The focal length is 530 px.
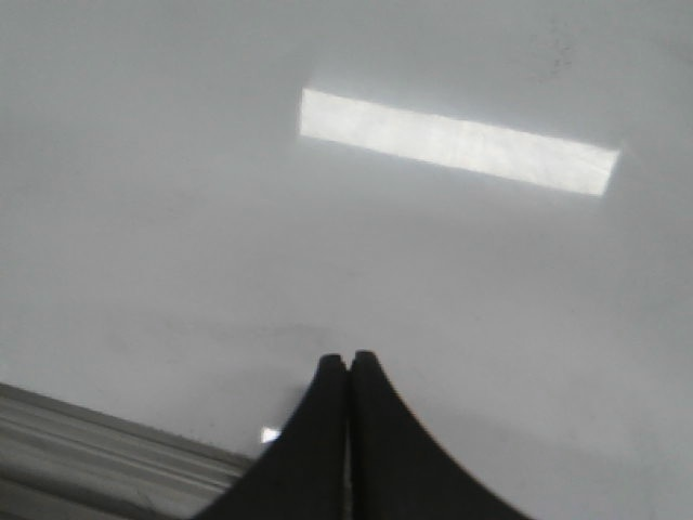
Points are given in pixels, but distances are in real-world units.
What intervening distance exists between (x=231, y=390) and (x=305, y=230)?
51 mm

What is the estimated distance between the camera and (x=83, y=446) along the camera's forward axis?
0.448ft

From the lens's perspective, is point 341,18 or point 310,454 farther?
point 341,18

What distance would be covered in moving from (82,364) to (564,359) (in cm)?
13.5

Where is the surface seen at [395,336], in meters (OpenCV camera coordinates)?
(0.013, 0.025, 0.152)

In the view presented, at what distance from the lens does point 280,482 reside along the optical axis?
69 millimetres

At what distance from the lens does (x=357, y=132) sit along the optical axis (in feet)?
0.559

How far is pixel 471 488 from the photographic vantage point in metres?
0.067

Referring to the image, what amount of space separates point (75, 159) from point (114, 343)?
60mm

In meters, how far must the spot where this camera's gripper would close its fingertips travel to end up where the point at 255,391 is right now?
0.039

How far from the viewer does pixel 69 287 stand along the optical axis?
151 mm

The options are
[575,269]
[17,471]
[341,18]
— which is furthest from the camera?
[341,18]

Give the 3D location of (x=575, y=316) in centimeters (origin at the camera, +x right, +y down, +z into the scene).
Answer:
(6.6, 2.0, 15.6)

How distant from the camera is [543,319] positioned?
155 mm

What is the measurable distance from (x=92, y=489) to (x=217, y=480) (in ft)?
0.099

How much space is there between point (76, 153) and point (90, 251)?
0.108 ft

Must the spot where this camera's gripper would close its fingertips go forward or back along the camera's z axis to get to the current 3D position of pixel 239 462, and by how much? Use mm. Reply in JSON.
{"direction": "forward", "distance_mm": 23}

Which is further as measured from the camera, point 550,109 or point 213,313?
point 550,109

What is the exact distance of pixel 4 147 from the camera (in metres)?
0.163

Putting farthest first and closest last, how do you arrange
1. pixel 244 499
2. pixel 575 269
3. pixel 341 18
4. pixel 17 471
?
1. pixel 341 18
2. pixel 575 269
3. pixel 17 471
4. pixel 244 499

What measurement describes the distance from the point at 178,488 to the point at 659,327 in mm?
142

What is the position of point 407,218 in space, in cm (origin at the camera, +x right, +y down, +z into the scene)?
(1.7, -0.9, 16.3)

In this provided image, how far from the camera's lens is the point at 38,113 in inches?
6.62

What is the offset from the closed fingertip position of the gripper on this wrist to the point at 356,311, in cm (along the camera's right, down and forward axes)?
(0.1, -1.4, 3.6)

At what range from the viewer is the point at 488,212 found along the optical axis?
0.164 meters

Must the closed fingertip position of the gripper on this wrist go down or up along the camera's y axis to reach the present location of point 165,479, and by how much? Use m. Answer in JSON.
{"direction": "down", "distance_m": 0.026}
